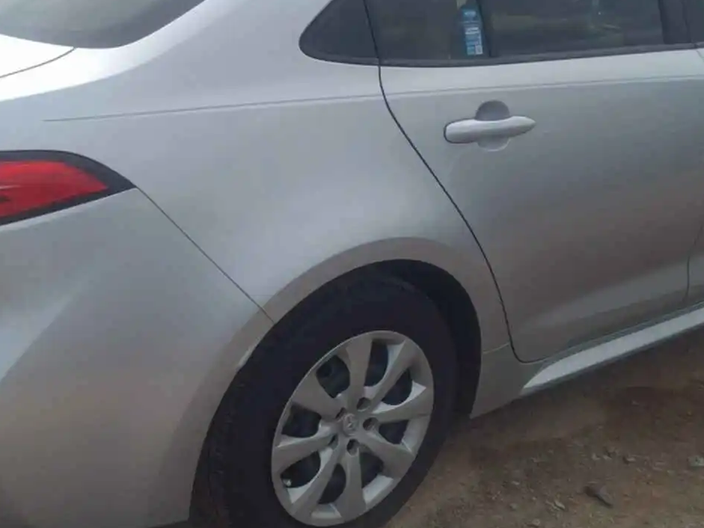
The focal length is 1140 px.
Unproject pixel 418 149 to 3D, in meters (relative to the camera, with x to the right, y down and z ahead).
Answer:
(0.15, -0.25, 2.49)

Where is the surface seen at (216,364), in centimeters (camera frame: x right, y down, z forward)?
(-27, 20, 224)

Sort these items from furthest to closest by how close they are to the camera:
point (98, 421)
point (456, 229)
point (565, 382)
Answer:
point (565, 382), point (456, 229), point (98, 421)

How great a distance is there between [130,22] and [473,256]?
37.4 inches

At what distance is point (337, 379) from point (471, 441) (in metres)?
0.86

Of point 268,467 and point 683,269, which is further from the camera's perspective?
point 683,269

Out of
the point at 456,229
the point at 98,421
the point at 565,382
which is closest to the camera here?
the point at 98,421

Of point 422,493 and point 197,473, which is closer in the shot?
point 197,473

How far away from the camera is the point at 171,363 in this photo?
7.15 ft

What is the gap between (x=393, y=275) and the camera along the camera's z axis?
8.40 ft

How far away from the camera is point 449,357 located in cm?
275

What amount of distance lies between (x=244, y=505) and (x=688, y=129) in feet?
5.10

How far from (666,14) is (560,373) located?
102 cm

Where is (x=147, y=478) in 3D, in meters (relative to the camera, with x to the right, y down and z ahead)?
(-0.41, 0.43, 2.28)

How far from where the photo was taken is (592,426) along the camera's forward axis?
3.39m

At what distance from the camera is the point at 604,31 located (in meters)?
2.96

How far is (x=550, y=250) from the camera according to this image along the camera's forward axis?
283cm

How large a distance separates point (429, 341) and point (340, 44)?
72 cm

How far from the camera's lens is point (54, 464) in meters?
2.16

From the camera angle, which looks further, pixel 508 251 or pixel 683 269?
pixel 683 269

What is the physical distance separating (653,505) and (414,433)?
0.74 m

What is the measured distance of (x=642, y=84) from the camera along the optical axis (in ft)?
9.67

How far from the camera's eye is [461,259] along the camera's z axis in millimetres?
2626
